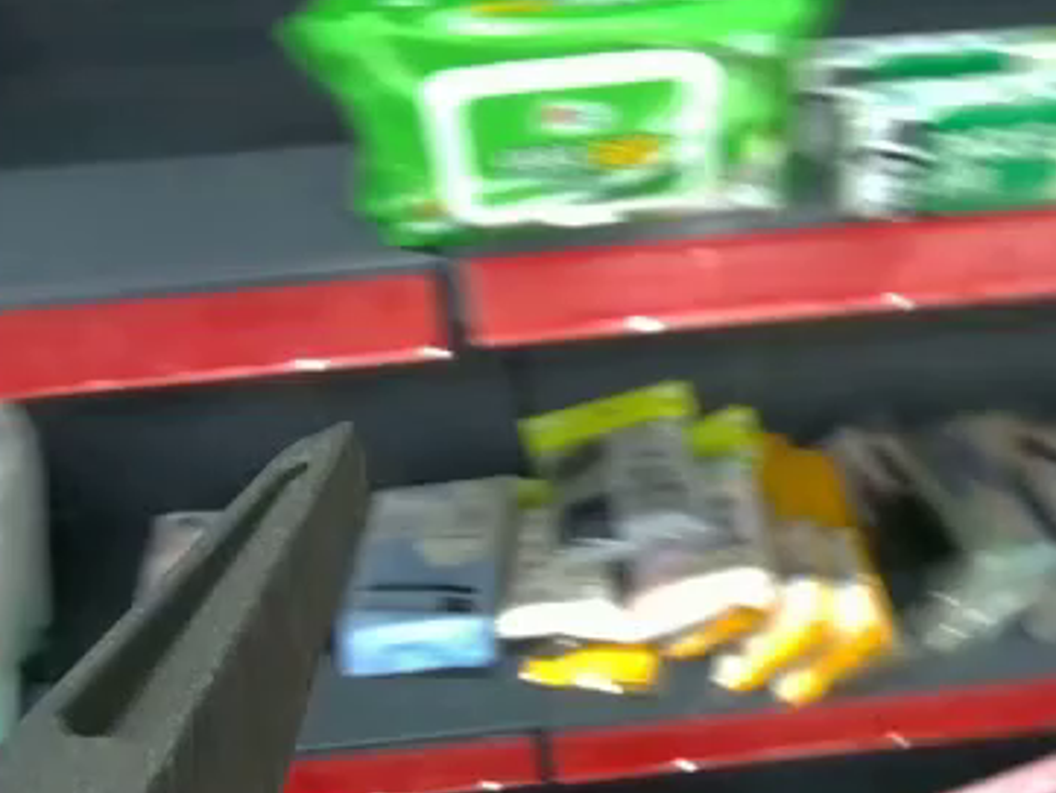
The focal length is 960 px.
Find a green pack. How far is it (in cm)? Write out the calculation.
Location: (563, 98)
Endpoints: (348, 114), (792, 89)
Apparent span = sqrt((792 - 348)^2 + (114 - 89)^2) = 445 px
Real span: about 18.5 cm
Distance = focal length * real span / apparent span = 960 * 18.5 / 445 = 39.9 cm
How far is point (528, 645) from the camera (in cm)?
78.8
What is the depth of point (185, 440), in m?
0.865
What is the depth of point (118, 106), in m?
0.597
